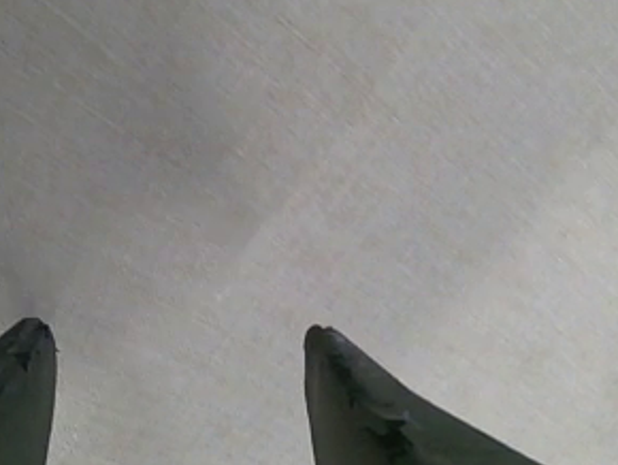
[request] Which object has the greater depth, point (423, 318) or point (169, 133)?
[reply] point (423, 318)
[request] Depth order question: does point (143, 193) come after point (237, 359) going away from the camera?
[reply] nope
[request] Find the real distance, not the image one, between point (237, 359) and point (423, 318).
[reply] 0.049 m
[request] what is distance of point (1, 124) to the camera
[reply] 0.144 m
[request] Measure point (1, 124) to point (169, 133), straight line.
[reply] 0.032 m
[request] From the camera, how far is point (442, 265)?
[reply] 0.205 m
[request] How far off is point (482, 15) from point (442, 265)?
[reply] 0.059 m
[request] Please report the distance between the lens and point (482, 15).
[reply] 0.180 m
